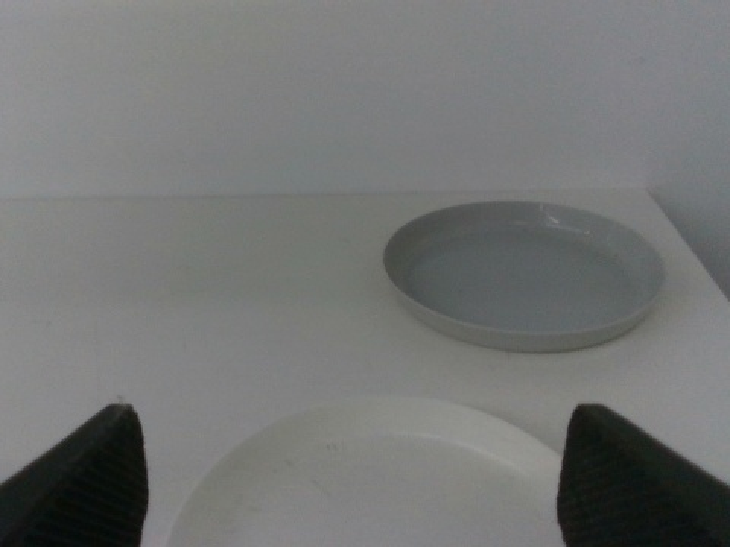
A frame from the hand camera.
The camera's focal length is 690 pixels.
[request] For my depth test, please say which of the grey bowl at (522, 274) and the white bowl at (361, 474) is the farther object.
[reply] The grey bowl
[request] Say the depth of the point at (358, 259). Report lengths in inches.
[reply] 20.7in
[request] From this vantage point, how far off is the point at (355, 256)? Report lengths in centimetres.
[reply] 53.0cm
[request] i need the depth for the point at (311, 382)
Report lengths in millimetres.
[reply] 400mm
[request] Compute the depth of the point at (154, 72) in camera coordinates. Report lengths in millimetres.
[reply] 587mm
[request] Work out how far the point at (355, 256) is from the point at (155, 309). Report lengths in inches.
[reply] 6.1in
